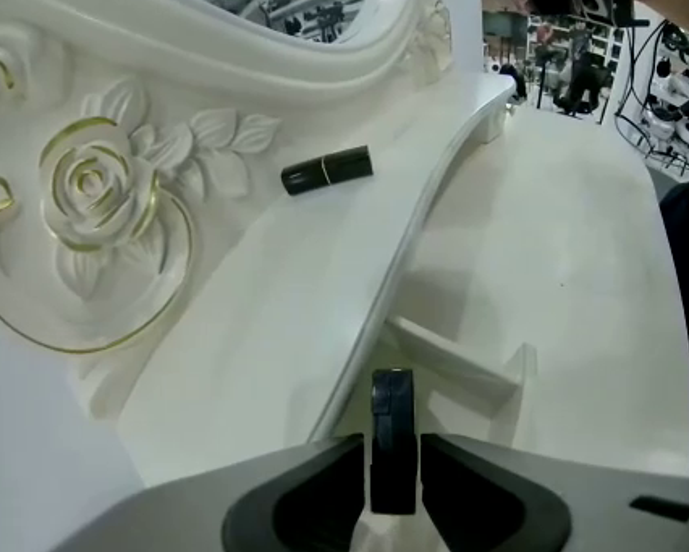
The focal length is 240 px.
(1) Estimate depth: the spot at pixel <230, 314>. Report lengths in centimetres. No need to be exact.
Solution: 15
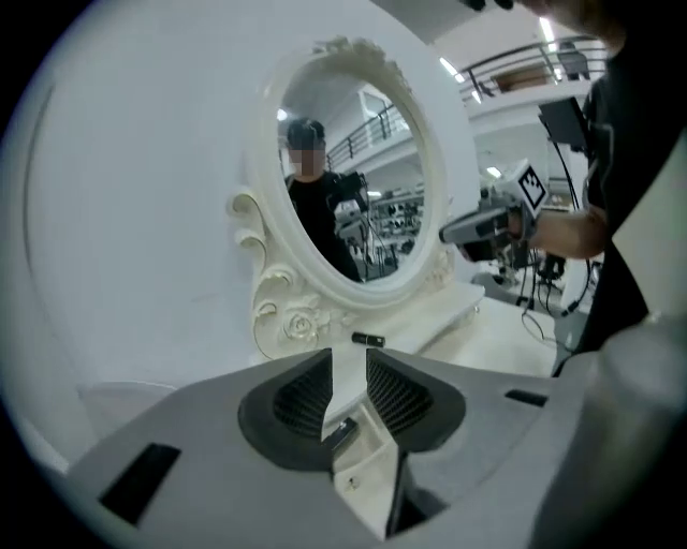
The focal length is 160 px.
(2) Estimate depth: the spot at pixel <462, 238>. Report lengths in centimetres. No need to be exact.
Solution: 20
